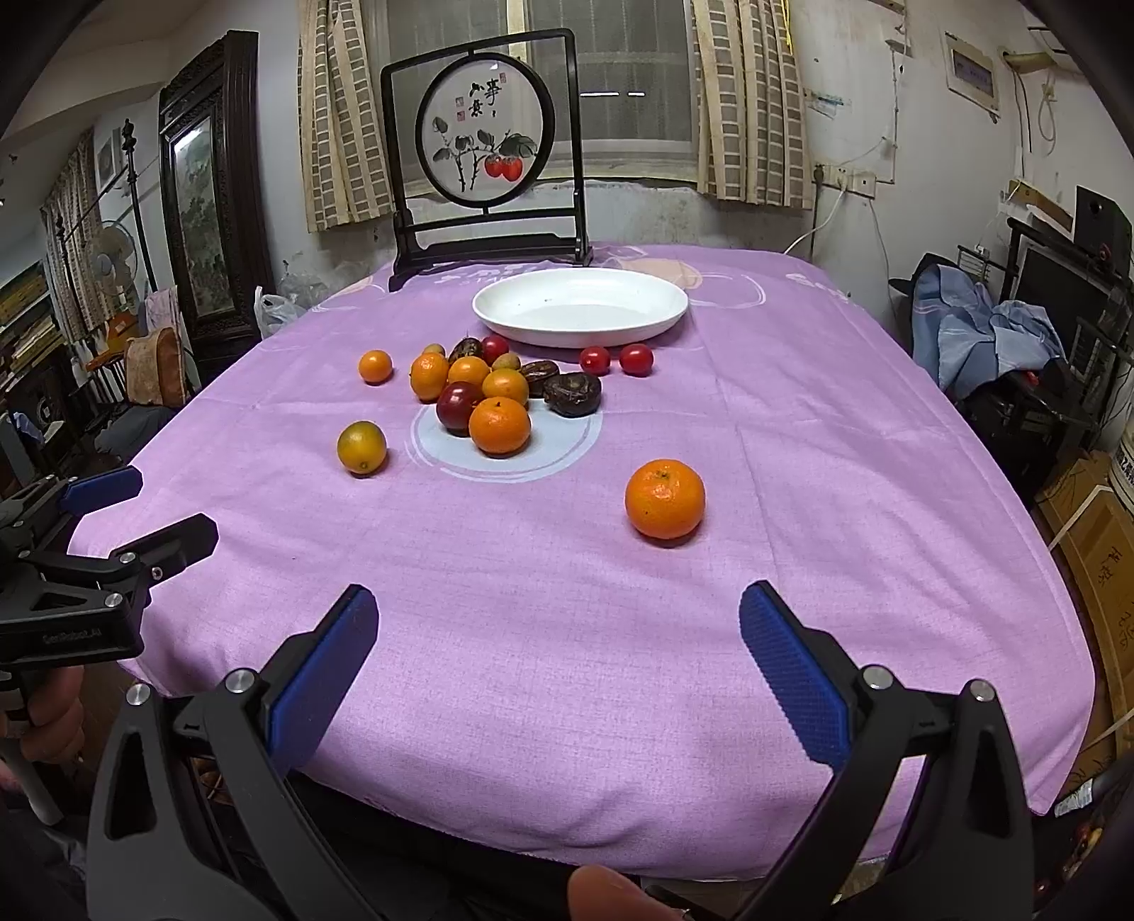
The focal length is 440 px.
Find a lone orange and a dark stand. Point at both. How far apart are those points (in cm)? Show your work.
Lone orange: at (665, 498), depth ≈ 22.5 cm
Dark stand: at (490, 142), depth ≈ 58.6 cm
Difference in the image plane ≈ 58.9 cm
Depth difference = 58.6 - 22.5 = 36.1 cm
Total distance = √(difference in the image plane² + depth difference²) = √(58.9² + 36.1²) = 69.1 cm
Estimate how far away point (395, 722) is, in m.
0.15
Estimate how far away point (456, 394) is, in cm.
32.6
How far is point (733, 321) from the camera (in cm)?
47.6
